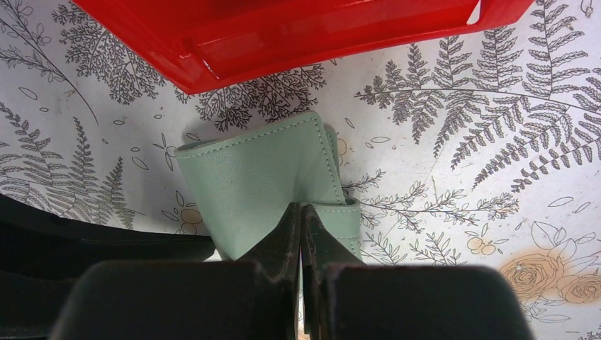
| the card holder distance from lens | 15 cm |
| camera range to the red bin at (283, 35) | 10 cm |
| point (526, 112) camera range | 15 cm |
